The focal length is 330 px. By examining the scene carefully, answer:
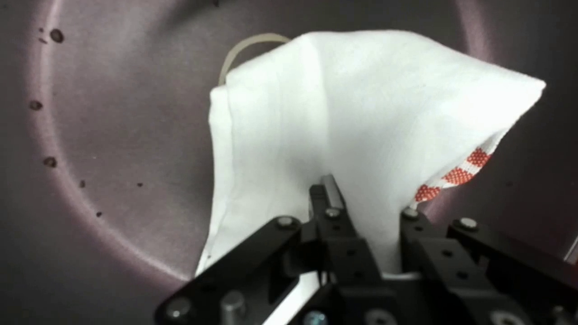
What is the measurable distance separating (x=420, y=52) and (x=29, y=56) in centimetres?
18.7

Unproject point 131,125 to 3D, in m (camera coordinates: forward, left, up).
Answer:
(0.179, 0.085, 0.020)

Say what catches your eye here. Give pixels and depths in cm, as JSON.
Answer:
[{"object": "pan floor", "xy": [117, 130], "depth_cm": 17.8}, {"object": "towel", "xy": [280, 136], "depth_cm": 16.4}]

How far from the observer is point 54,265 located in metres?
0.17

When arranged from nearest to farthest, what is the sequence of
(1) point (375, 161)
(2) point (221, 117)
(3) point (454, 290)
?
(3) point (454, 290) → (1) point (375, 161) → (2) point (221, 117)

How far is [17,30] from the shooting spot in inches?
6.30

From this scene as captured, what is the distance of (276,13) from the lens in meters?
0.18

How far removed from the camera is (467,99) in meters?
0.13

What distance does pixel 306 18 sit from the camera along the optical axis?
181 mm

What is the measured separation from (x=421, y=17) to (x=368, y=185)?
4.44 inches

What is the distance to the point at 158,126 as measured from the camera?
7.12 inches

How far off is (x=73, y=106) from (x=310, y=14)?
0.444 ft

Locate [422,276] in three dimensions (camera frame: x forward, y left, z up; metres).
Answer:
(0.096, -0.038, -0.033)

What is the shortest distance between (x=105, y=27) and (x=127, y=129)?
0.172ft

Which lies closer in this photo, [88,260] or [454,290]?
[454,290]

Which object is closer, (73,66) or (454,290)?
(454,290)

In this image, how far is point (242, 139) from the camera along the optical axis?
16.9 centimetres

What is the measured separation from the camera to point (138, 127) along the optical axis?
0.589ft
